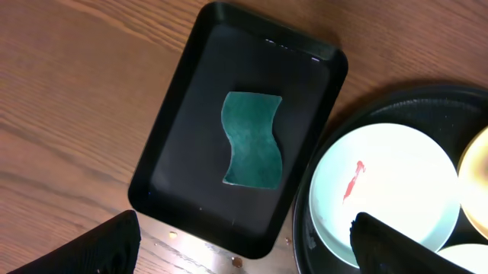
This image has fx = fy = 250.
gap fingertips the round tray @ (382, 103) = 28.5 centimeters
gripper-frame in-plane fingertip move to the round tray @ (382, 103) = 17.2 centimeters to the right; 2.5 centimeters down
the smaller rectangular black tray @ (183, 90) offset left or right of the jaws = 8.2 centimeters to the left
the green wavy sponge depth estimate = 30.0 centimeters
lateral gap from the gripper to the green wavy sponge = 0.8 centimeters to the right
